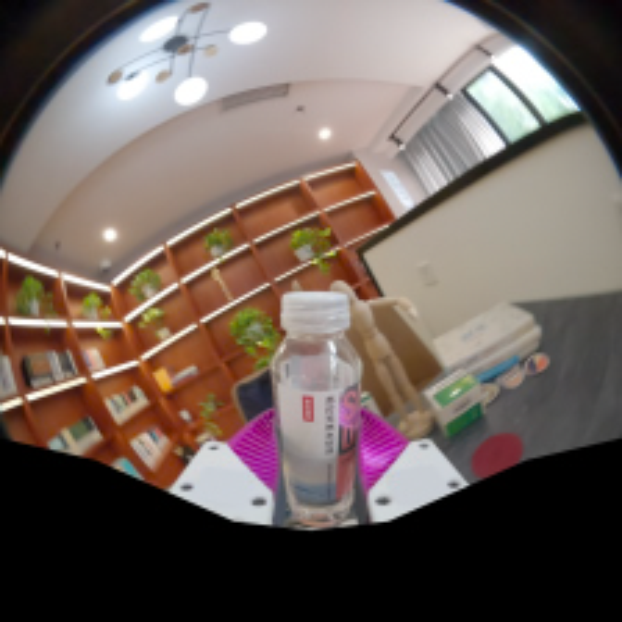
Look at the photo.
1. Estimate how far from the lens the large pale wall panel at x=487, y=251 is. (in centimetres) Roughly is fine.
Around 59 cm.
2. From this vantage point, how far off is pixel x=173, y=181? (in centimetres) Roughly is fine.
Maybe 155 cm.
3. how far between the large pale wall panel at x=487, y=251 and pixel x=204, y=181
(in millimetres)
Roughly 2159 mm in a straight line.
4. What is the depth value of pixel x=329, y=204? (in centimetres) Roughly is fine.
Depth: 254 cm.
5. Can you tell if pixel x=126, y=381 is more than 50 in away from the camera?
Yes
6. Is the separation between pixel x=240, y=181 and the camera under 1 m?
No
